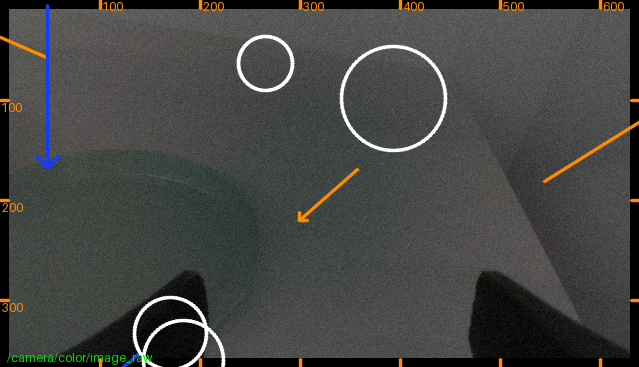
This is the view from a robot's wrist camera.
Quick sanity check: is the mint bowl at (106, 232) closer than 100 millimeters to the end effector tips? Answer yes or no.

no

